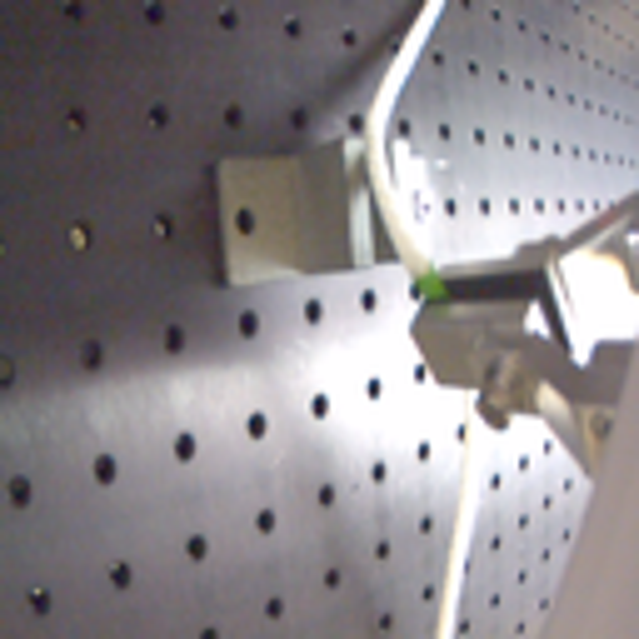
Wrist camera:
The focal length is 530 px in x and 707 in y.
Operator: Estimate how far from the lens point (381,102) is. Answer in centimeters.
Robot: The camera is 16.9 centimeters from point (381,102).
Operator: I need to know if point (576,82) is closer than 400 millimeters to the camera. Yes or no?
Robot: Yes.
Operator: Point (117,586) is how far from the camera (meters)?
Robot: About 0.140 meters from the camera.
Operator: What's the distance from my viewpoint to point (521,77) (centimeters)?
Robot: Looks like 25.0 centimeters.
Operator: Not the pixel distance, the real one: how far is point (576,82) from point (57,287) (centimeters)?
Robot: They're about 29.8 centimeters apart.
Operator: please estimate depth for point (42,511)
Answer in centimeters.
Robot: Looks like 12.6 centimeters.
